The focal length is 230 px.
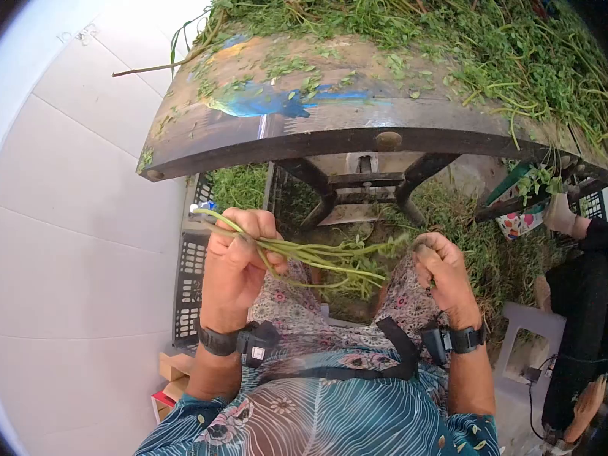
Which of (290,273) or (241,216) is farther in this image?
(290,273)

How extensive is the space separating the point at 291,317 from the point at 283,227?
1.639 ft

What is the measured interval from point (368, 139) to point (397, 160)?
76.7 cm

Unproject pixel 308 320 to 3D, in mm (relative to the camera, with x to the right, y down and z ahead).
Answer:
(10, 181, 436)

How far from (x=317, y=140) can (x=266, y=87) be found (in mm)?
111

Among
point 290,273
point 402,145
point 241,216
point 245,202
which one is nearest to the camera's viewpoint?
point 241,216

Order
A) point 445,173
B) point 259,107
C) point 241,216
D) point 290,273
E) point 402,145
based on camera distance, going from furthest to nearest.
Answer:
point 445,173 > point 290,273 > point 259,107 > point 402,145 > point 241,216

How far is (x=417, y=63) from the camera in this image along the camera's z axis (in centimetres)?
22.0

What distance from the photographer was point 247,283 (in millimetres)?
237

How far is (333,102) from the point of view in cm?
23.2

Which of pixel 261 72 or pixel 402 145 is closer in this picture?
pixel 402 145

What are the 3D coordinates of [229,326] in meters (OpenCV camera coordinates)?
(-0.084, 0.110, 0.236)

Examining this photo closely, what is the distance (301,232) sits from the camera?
96.6cm

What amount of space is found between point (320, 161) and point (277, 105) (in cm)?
81.3

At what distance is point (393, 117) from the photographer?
21.0 cm

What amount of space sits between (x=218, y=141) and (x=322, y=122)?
127mm

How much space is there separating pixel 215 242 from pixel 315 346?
0.869 feet

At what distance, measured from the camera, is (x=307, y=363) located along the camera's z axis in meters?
0.300

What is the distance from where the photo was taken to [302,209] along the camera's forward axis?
1.005 m

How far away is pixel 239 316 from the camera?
0.793 feet

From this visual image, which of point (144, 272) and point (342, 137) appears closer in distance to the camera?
point (342, 137)

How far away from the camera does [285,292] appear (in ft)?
1.509

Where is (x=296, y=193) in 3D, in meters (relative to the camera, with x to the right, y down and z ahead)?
(-0.032, -0.149, 1.005)
